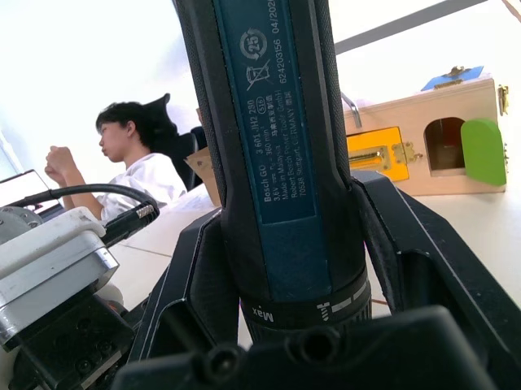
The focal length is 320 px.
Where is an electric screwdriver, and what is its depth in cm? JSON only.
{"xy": [266, 79], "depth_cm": 6.7}
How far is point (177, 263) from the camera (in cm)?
7.4
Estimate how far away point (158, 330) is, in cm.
6.0
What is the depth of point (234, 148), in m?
0.071
